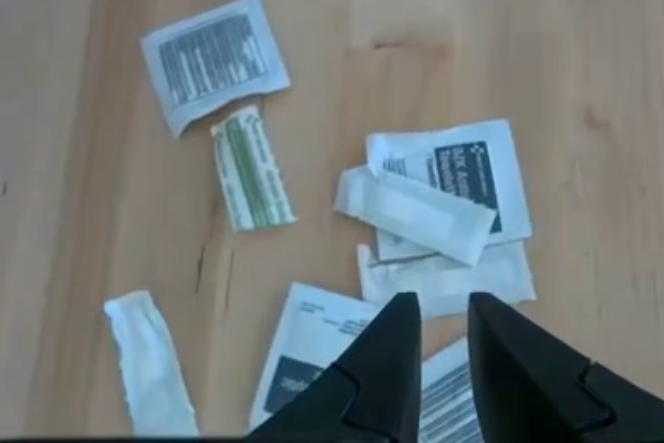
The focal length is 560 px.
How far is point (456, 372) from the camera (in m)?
0.194
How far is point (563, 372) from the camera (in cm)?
7.2
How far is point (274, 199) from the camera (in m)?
0.217
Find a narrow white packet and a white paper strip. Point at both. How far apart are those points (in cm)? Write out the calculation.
Narrow white packet: at (156, 394), depth ≈ 20.2 cm
White paper strip: at (442, 221), depth ≈ 20.8 cm
Gap in the image plane ≈ 12.2 cm
Depth gap = 20.8 − 20.2 = 0.6 cm
Distance = √(gap in the image plane² + depth gap²) = √(12.2² + 0.6²) = 12.2 cm
